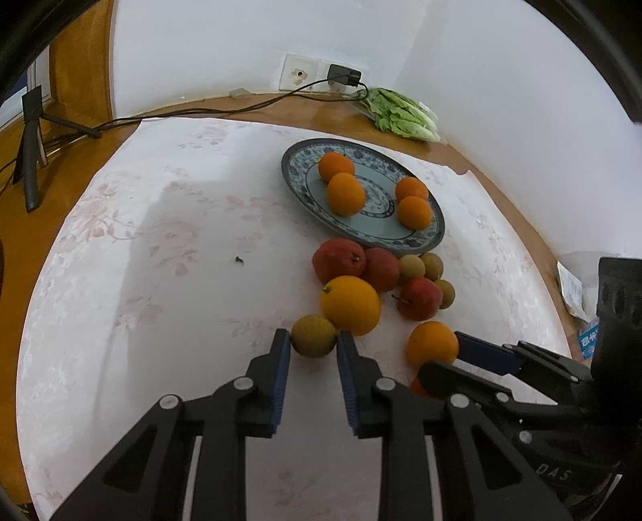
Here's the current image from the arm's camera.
Operator: Give me the width of the small brown round fruit, please.
Robot: 0.9 inches, roughly.
Operator: how far is the blue patterned plate located at x=291, y=168 from the small brown round fruit located at x=313, y=336 in real life
Robot: Looks like 6.4 inches.
Operator: If I'm looking through this camera, how far away is the large orange?
Robot: Depth: 5.0 inches.
